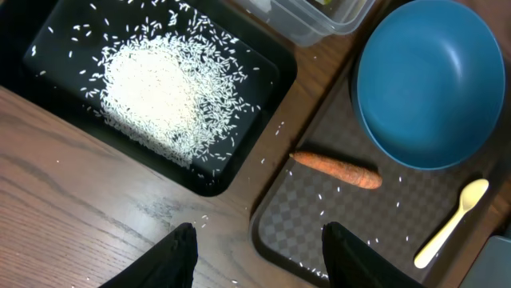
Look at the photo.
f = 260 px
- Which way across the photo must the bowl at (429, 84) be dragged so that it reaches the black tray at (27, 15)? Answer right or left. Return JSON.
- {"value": "left"}
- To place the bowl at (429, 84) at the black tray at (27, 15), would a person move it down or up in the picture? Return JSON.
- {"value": "up"}
